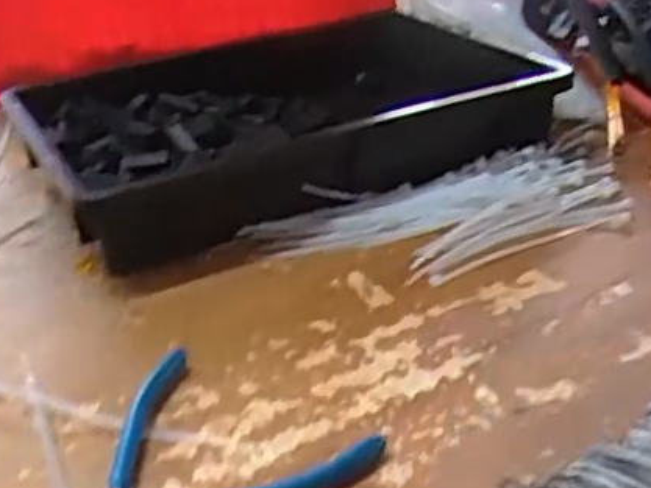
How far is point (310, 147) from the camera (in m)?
0.67
